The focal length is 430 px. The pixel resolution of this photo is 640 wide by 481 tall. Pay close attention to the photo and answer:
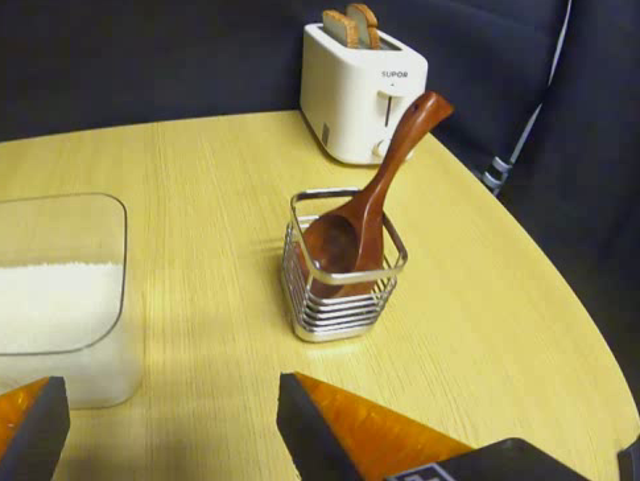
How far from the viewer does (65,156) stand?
1.709 feet

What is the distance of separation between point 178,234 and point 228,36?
32.9 cm

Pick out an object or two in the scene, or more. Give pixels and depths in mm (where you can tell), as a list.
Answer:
- wooden spoon (372, 188): 326 mm
- wire chopstick holder (343, 287)
- white toaster (362, 90): 485 mm

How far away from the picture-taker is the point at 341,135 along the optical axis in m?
0.539

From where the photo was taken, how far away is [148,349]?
0.327 meters

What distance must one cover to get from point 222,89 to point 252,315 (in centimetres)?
41.1

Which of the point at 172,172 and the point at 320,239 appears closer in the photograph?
the point at 320,239

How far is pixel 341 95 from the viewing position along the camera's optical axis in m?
0.506

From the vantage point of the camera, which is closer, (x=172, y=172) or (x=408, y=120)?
(x=408, y=120)

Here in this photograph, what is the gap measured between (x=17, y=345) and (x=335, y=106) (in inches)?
18.48

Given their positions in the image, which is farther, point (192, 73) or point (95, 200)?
point (192, 73)

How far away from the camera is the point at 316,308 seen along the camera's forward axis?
0.324 m

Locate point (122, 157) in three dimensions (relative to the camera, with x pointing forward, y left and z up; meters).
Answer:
(0.534, 0.273, 0.132)

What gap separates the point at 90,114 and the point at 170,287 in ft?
1.185

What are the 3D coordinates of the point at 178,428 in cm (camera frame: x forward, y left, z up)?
(28.0, 9.2, -16.3)

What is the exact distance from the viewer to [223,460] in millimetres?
267

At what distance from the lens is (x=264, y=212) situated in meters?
0.482

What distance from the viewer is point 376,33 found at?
1.733 ft
